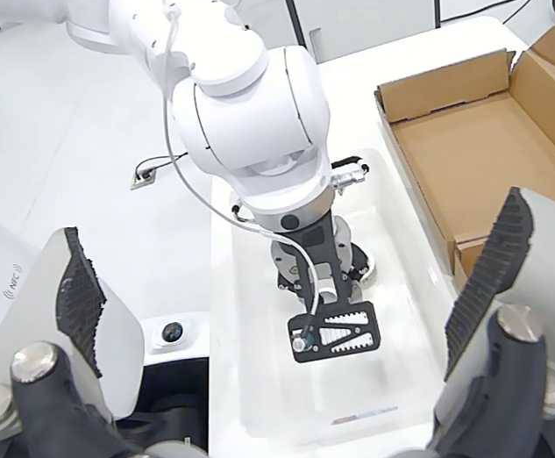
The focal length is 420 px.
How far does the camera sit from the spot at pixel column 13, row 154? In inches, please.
99.4 in
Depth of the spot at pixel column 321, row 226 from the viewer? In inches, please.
13.8 in
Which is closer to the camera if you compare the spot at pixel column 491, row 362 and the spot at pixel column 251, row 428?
the spot at pixel column 491, row 362
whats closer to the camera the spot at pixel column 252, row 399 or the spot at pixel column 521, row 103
the spot at pixel column 252, row 399
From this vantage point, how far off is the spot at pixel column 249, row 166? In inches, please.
12.2 in
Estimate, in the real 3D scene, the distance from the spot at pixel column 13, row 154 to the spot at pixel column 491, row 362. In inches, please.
116.6 in
